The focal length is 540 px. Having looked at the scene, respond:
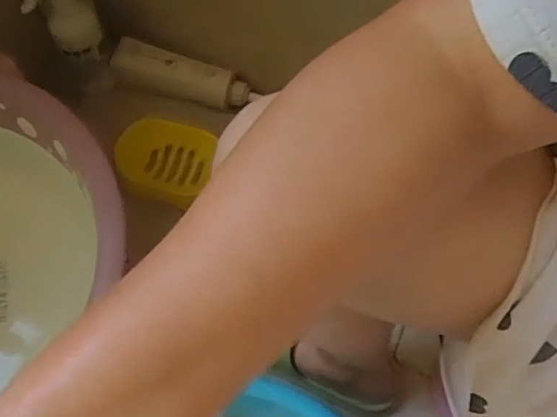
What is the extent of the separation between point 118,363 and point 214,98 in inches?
28.27

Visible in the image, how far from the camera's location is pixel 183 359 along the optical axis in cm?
18.0

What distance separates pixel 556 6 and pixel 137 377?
7.12 inches

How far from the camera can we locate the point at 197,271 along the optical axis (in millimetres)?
185

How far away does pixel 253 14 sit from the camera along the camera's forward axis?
817 mm

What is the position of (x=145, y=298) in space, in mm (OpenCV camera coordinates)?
(-45, 30, 182)

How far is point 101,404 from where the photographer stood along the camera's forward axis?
0.554 ft

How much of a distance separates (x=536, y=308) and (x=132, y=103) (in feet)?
2.434

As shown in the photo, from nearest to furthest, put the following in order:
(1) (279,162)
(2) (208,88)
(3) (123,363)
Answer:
(3) (123,363)
(1) (279,162)
(2) (208,88)

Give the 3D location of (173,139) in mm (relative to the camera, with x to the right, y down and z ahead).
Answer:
(-156, -102, 798)

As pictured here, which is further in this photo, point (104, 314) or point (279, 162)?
point (279, 162)

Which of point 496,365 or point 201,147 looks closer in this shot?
point 496,365

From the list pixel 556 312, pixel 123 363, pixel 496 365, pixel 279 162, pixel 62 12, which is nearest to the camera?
pixel 123 363

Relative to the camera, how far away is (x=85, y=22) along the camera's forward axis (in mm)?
760

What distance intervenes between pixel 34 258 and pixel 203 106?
0.343 meters

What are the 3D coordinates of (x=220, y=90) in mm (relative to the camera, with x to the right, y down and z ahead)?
(-90, -184, 844)

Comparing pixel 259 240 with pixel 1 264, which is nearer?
pixel 259 240

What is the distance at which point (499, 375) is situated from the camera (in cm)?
33.5

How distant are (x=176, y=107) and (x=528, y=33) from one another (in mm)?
745

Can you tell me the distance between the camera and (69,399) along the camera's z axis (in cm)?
16.6

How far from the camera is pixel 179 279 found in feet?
0.602

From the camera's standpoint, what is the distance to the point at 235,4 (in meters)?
0.800

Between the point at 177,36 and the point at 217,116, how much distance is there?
0.544 feet
